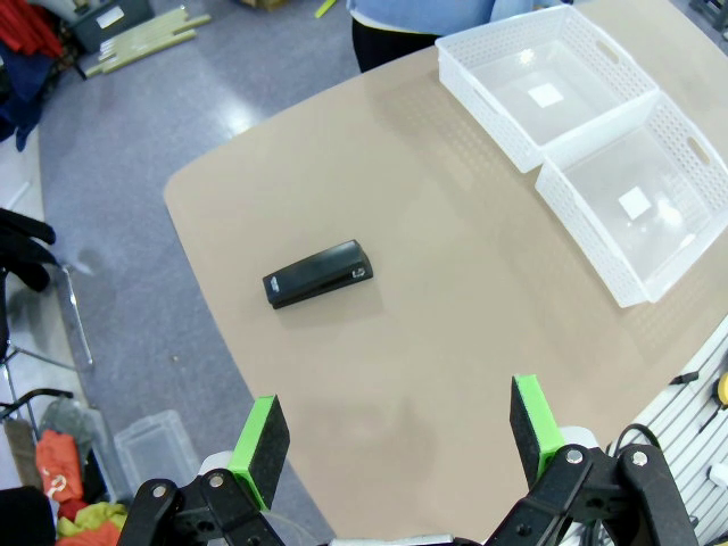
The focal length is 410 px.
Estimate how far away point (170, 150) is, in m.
1.665
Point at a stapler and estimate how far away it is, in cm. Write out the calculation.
Location: (319, 275)
Edge pixels: (265, 290), (367, 257)
Apparent size = √((367 - 265)² + (290 - 257)²) = 107 px
Real size ≈ 11.5 cm
Depth = focal length · real size / apparent size = 410 · 11.5 / 107 = 44.1 cm
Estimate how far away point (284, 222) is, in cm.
49.8
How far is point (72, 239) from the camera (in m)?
1.551
